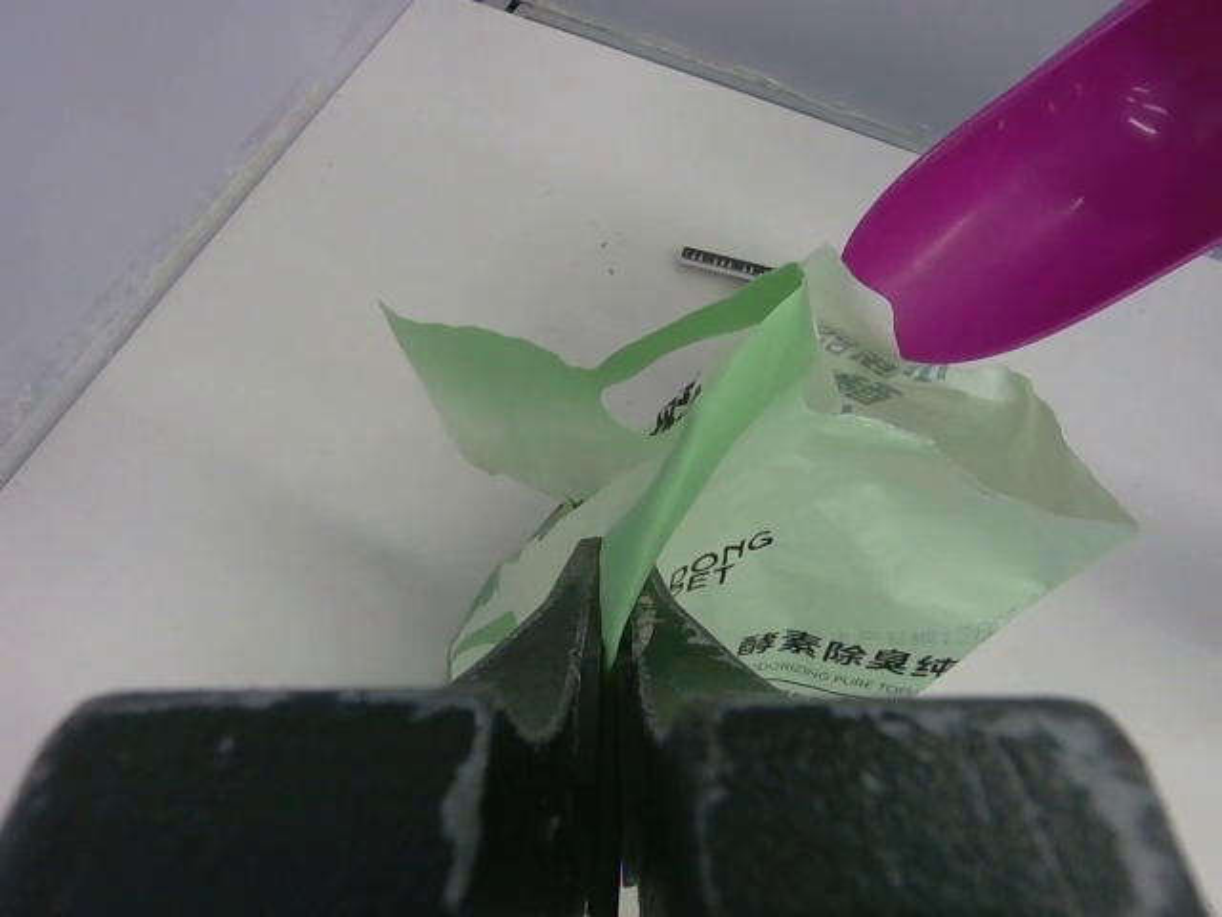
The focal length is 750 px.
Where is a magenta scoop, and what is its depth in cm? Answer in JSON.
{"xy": [1079, 190], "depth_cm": 17.5}
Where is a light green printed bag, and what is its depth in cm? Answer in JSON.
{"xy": [850, 507], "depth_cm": 18.6}
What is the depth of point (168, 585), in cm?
40.7
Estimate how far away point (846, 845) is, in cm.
3.0
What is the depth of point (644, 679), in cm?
8.0
